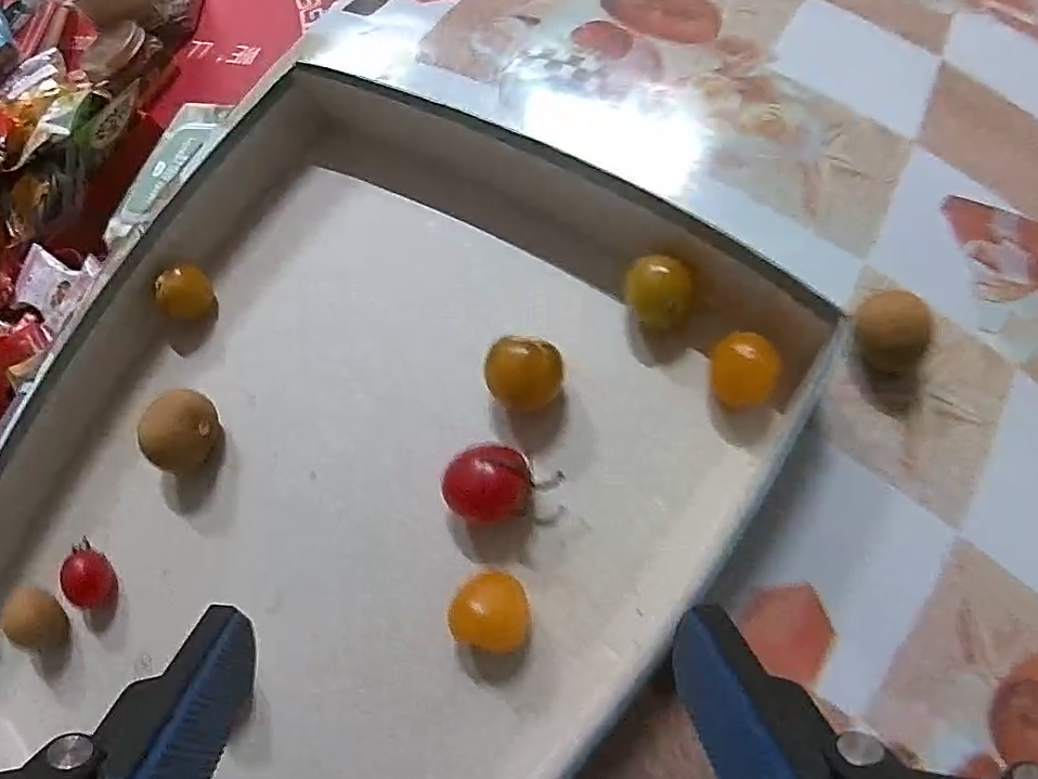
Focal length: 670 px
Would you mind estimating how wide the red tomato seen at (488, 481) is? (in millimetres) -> 24 millimetres
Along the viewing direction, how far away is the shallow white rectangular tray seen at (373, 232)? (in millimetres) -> 226 millimetres
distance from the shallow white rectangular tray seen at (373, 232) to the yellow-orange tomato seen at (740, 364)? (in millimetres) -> 132 millimetres
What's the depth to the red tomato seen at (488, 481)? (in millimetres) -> 174 millimetres
